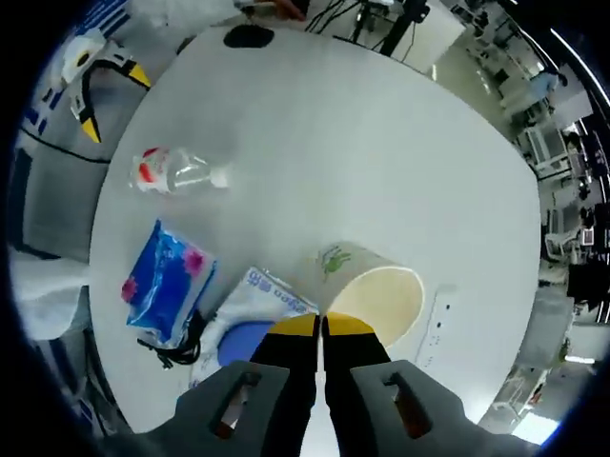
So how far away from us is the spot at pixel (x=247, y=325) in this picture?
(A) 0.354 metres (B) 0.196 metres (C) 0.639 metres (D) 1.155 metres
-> (B) 0.196 metres
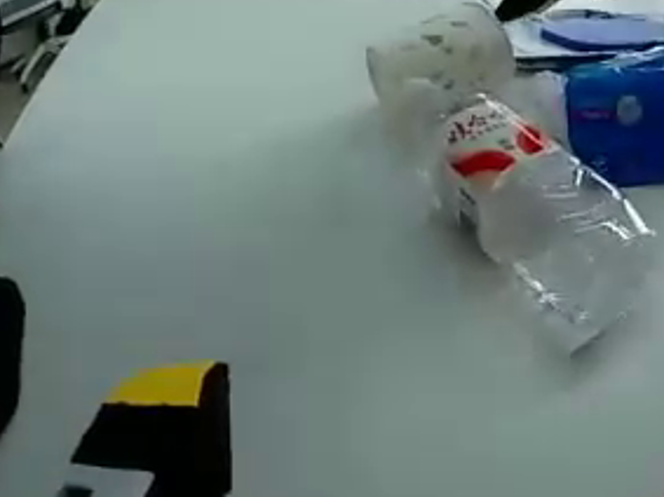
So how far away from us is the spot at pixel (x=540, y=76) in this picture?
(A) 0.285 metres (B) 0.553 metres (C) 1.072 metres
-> (A) 0.285 metres
